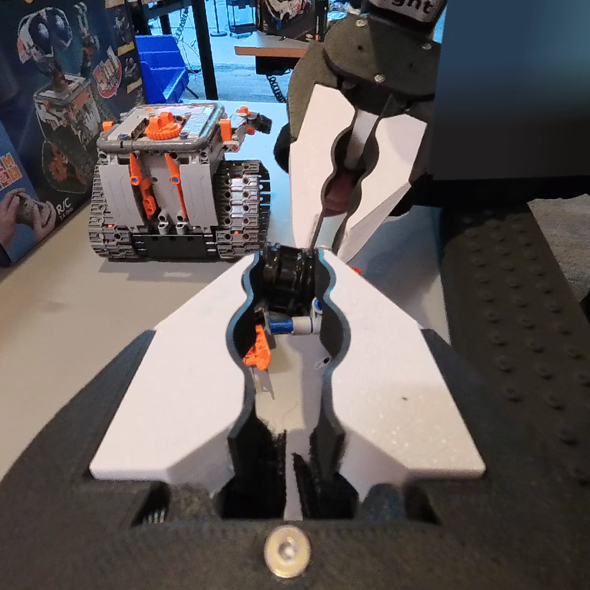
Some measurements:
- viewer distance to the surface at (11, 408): 24.6 centimetres.
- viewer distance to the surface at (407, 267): 34.9 centimetres.
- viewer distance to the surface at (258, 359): 25.2 centimetres.
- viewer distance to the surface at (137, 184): 30.5 centimetres.
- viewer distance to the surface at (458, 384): 7.9 centimetres.
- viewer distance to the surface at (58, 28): 36.3 centimetres.
